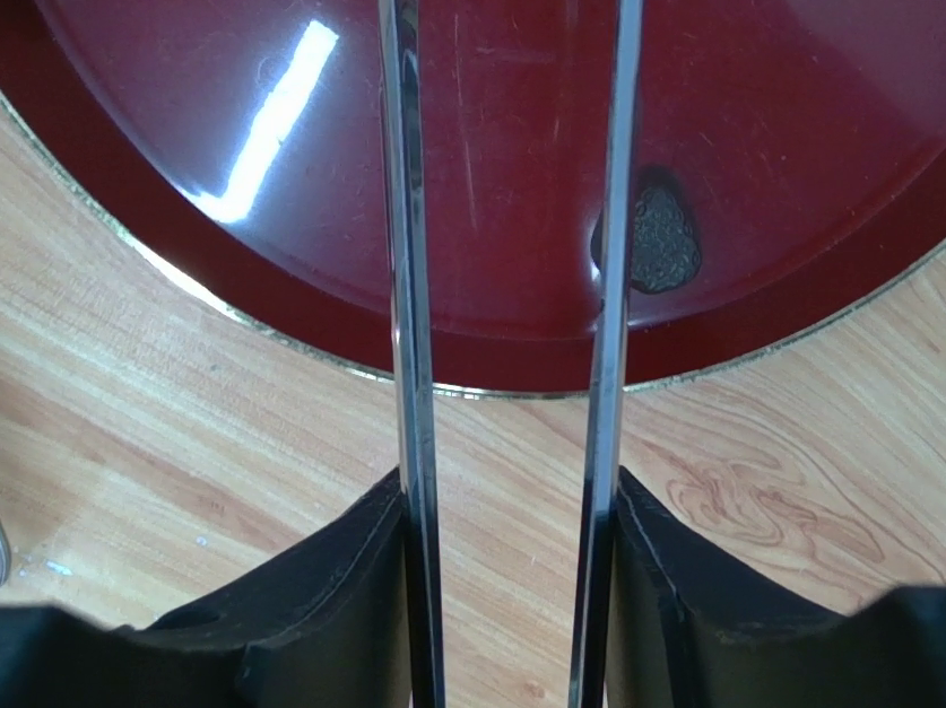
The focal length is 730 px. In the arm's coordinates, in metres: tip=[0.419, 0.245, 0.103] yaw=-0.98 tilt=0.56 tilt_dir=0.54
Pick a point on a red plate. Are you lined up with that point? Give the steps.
Red plate: at (814, 159)
Spot straight below the gripper: (502, 393)
Error right in the picture ≈ 0.088 m
Error up in the picture ≈ 0.060 m
Picture right, in the arm's axes = (cos(yaw), sin(yaw)) = (cos(-0.98), sin(-0.98)) = (0.557, -0.830)
Picture up, in the arm's axes = (-sin(yaw), cos(yaw)) = (0.830, 0.557)
Move = error right × picture right + error up × picture up = 0.088 × (0.557, -0.830) + 0.060 × (0.830, 0.557) = (0.099, -0.040) m
Target = tip + move = (0.419, 0.245) + (0.099, -0.040) = (0.518, 0.205) m
Distance to move = √(0.099² + (-0.040)²) = 0.107 m
Lined up (within 0.02 m)? 0.107 ≥ 0.02, so no
